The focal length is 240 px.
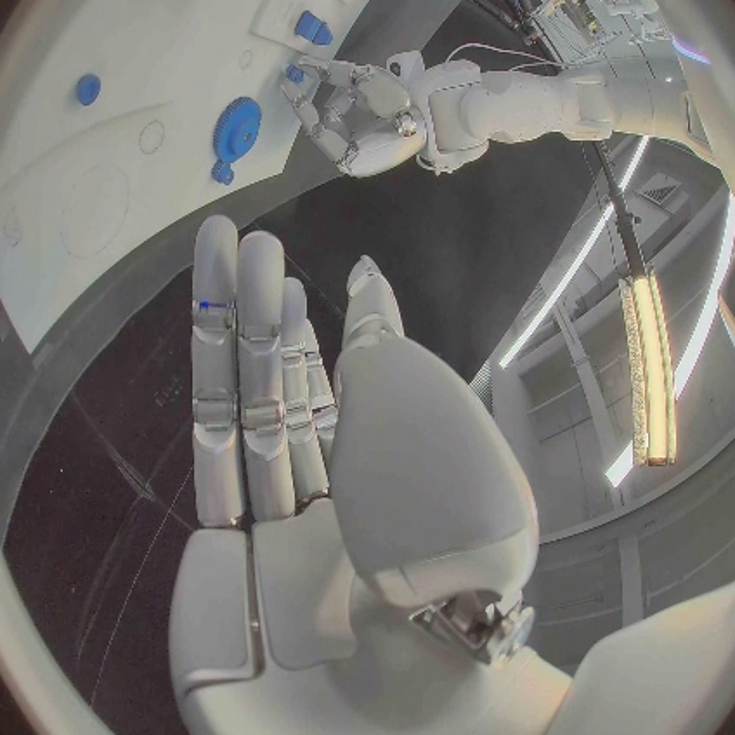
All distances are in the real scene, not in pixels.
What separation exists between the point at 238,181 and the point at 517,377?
9.591 feet

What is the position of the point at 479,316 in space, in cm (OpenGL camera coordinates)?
(55.7, 20.1, -107.7)

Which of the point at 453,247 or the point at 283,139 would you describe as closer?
the point at 283,139

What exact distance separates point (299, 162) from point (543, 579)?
2105 millimetres

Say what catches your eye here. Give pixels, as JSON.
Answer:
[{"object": "board", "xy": [70, 200]}]

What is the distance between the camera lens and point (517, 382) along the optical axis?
7.684 feet

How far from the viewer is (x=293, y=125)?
0.268m

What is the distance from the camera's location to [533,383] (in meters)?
2.505

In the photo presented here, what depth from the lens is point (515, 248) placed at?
0.907m

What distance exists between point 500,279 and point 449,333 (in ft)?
1.082

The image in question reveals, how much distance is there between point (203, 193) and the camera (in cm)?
20.1

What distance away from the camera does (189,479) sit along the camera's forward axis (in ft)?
1.889

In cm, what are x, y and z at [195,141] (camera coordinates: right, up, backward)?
(-16.3, 16.6, -14.3)

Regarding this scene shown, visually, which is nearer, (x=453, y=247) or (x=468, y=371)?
(x=453, y=247)

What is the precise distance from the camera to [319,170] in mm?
490

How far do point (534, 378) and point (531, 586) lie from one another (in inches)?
80.21

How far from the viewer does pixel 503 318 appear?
1074 millimetres

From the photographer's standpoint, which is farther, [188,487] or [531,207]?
[531,207]
